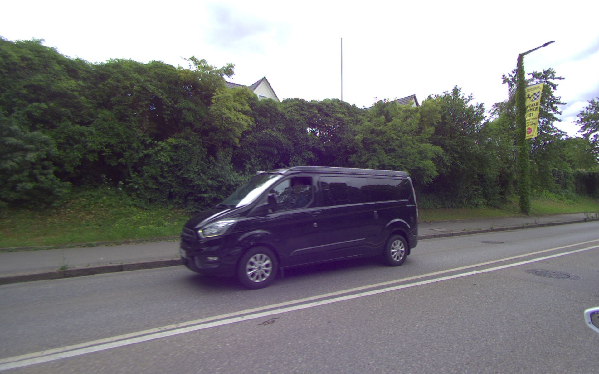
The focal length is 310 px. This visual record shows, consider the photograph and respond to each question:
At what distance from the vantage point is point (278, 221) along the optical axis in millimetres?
5363

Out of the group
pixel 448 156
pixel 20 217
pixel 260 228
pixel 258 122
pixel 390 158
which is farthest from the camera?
pixel 448 156

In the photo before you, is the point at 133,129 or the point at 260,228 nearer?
the point at 260,228

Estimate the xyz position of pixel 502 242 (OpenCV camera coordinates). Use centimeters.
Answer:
(625, 161, 956)

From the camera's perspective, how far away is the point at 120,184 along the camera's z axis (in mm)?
11320

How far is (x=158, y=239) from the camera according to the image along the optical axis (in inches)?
342

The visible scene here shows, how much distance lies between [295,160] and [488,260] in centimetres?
878

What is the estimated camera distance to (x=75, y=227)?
8.70m

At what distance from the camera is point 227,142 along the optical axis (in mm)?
12533

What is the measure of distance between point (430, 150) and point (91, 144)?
14.3 meters

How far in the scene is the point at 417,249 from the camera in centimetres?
717

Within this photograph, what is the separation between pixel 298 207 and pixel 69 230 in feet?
22.9

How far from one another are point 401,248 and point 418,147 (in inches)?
373

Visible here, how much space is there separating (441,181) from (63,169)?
19.8 meters

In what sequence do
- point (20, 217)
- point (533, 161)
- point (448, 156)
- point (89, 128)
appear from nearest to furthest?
point (20, 217) < point (89, 128) < point (448, 156) < point (533, 161)

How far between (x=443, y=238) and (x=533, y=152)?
16.7 metres

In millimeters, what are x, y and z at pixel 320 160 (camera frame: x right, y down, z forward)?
(968, -1451, 16240)

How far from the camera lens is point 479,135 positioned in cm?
1799

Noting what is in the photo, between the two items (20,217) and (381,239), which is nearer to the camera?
(381,239)

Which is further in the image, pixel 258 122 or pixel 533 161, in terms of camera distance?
pixel 533 161

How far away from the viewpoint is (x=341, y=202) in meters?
6.23

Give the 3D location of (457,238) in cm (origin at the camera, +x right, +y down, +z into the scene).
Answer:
(538, 165, 1059)

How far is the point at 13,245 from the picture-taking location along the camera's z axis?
722cm
